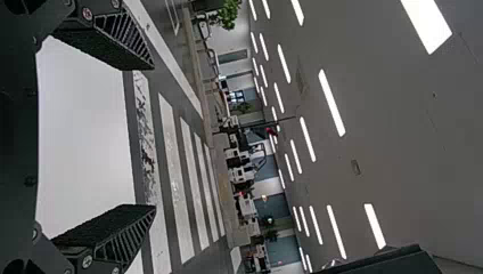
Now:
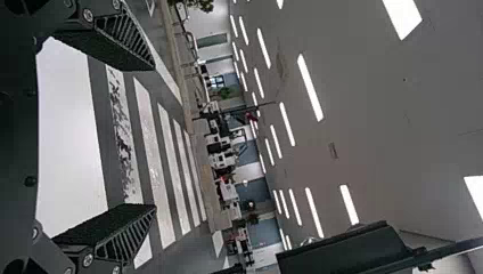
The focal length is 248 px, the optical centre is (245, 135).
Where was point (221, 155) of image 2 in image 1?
[240, 170]
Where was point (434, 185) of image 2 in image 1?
[472, 207]
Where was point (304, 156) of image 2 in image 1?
[325, 172]
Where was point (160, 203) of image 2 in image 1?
[180, 218]
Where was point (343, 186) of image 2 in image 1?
[368, 205]
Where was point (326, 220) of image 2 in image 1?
[349, 240]
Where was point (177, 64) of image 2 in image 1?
[198, 79]
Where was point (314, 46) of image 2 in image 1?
[336, 61]
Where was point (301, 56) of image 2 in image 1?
[322, 71]
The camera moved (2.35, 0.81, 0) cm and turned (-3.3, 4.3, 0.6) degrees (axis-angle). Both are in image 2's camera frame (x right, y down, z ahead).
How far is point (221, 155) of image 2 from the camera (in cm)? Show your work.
In image 1: (240, 170)
Lens distortion: small
With the camera's turn undone = (240, 170) rotated by (3.3, -4.3, -0.6) degrees = (222, 156)
Parallax in x = 222 − 221 = 1 px, too small to triangulate
Depth ≈ 959.4 cm
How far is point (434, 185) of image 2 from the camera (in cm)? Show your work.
In image 1: (472, 207)
Lens distortion: small
With the camera's turn undone = (472, 207) rotated by (3.3, -4.3, -0.6) degrees = (438, 186)
Parallax in x = 438 − 434 = 4 px, too small to triangulate
Depth ≈ 213.6 cm
